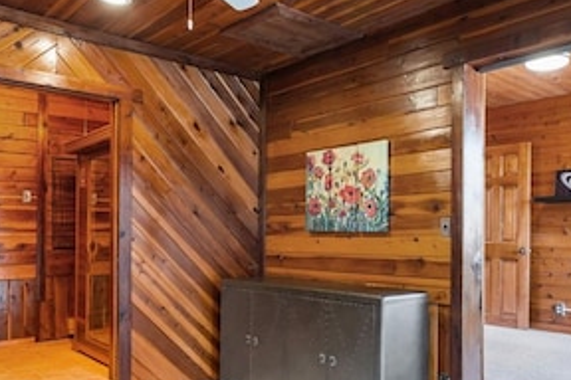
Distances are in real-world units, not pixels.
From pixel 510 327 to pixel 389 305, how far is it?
395cm

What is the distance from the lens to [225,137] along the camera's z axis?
4.63m

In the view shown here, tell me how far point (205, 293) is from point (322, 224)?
3.65 ft

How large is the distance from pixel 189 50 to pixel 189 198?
1146 mm

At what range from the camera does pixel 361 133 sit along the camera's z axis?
3.90 metres

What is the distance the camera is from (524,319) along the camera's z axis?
6.10m

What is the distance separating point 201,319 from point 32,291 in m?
2.65

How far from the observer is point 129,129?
13.6 ft

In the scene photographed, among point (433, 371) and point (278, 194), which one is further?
point (278, 194)

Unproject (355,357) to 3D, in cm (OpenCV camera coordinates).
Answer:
(43, 99, 311)

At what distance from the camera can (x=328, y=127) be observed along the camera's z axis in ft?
13.7

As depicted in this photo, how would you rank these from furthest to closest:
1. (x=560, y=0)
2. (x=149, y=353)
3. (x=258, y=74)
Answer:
(x=258, y=74), (x=149, y=353), (x=560, y=0)

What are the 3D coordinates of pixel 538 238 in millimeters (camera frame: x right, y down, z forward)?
(3027, 584, 6131)

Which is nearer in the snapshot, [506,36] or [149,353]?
[506,36]

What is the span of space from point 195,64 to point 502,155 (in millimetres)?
3965

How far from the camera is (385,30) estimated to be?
3737mm

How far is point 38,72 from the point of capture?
150 inches

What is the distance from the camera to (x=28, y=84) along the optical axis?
3.82 meters

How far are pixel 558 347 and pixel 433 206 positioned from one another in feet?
9.64

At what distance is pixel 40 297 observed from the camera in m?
6.06

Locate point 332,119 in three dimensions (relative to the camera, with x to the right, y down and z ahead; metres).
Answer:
(0.38, -0.53, 4.16)

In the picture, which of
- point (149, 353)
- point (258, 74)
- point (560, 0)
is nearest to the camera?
point (560, 0)
